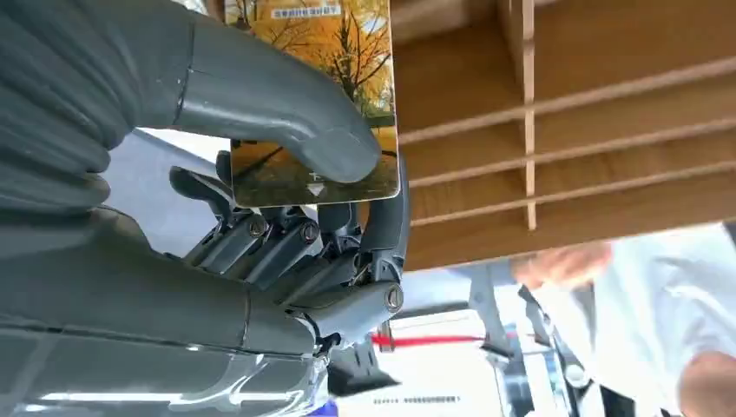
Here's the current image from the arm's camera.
1. Estimate how far from the lens the surface at x=433, y=260 is.
23.1 centimeters
